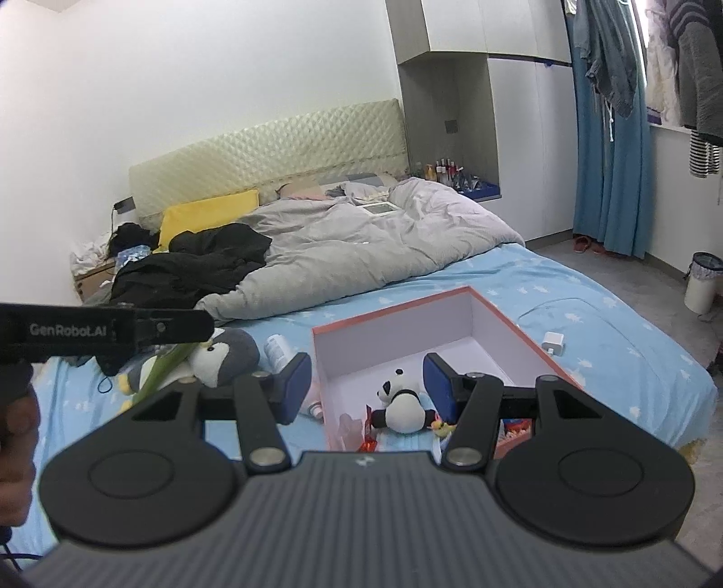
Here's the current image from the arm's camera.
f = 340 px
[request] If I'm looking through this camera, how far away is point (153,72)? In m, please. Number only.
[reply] 1.534
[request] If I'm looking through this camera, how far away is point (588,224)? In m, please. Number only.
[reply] 2.012
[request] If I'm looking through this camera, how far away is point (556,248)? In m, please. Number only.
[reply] 2.085
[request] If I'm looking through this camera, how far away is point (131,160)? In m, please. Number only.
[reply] 1.730
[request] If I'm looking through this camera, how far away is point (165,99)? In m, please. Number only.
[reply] 1.640
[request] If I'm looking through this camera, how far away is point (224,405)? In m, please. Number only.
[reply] 0.082
